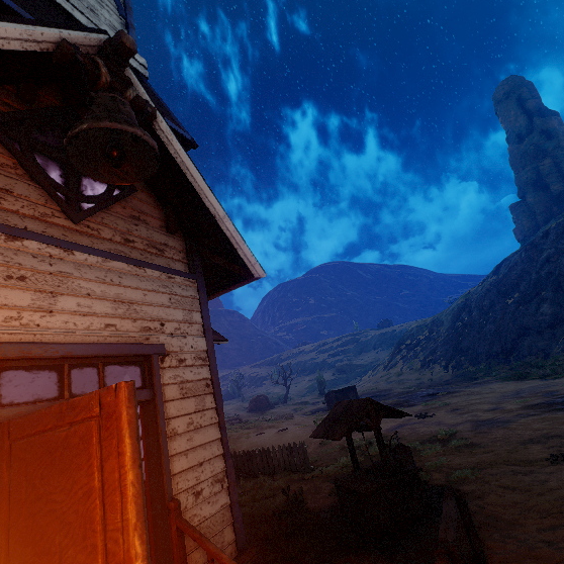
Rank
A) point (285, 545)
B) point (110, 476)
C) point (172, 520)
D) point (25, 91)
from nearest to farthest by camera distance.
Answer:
1. point (110, 476)
2. point (172, 520)
3. point (25, 91)
4. point (285, 545)

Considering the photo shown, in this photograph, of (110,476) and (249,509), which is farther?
(249,509)

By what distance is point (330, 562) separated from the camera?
17.4ft

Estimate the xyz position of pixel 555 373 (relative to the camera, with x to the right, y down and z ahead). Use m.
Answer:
(17.44, 5.86, 19.79)

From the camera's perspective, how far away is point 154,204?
5.37 m

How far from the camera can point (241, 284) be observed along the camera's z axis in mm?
6005

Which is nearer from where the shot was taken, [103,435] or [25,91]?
[103,435]

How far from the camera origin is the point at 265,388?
7896 centimetres

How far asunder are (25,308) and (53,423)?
1.45 meters

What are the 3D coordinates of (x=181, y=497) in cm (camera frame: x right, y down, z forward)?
(-120, 259, 387)

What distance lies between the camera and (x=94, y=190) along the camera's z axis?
7.06 meters

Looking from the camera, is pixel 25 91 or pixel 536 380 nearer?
pixel 25 91

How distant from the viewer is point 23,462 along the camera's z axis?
2.42 m

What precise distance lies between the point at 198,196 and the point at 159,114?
1234 millimetres

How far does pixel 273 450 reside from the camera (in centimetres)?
1228

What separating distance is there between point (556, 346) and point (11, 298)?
109 feet

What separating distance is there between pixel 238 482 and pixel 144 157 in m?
12.4

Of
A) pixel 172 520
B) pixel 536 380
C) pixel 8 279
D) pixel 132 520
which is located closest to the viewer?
pixel 132 520

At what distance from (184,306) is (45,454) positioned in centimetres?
286

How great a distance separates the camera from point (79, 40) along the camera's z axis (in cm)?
401

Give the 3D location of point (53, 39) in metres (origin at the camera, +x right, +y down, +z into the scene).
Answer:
(-2.48, -2.63, 3.68)

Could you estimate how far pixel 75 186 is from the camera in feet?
13.9

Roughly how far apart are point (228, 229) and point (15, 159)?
274 cm
